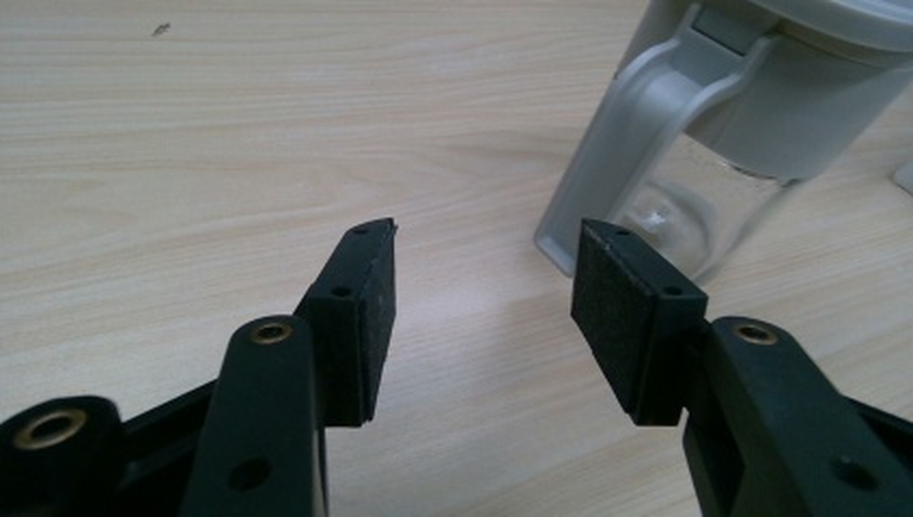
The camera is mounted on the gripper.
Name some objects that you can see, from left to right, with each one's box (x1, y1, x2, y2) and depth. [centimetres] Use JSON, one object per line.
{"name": "grey plastic object", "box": [536, 4, 771, 276], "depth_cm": 12.5}
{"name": "clear plastic pitcher", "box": [536, 0, 913, 278], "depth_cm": 13.2}

